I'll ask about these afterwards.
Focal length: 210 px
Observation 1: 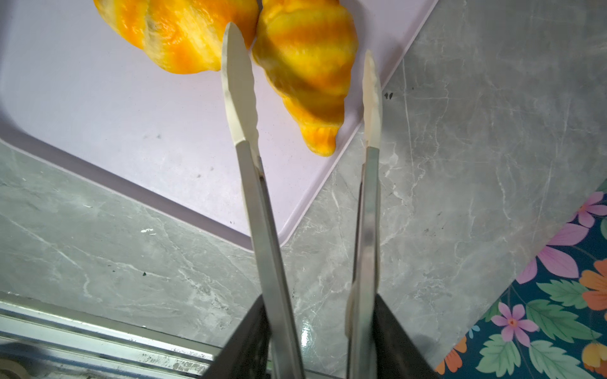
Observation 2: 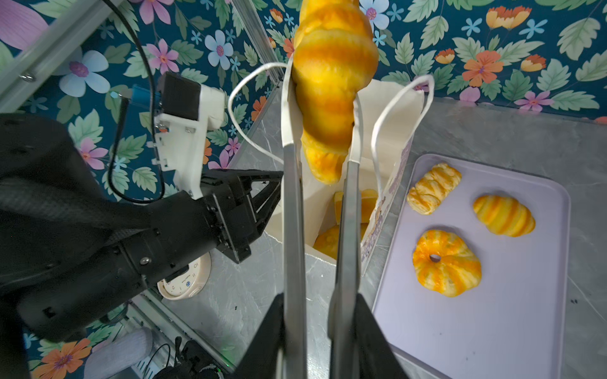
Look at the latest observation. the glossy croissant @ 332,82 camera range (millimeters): 111
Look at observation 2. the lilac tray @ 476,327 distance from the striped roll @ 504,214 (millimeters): 190
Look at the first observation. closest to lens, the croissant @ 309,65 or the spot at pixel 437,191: croissant @ 309,65
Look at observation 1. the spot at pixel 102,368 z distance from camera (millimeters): 263
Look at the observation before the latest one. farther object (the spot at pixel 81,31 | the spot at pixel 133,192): spot at pixel 133,192
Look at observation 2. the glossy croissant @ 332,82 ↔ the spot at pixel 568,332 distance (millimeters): 522
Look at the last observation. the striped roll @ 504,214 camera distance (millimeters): 376
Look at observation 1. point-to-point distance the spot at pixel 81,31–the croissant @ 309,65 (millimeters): 177
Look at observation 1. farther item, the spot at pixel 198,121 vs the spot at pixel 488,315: spot at pixel 488,315
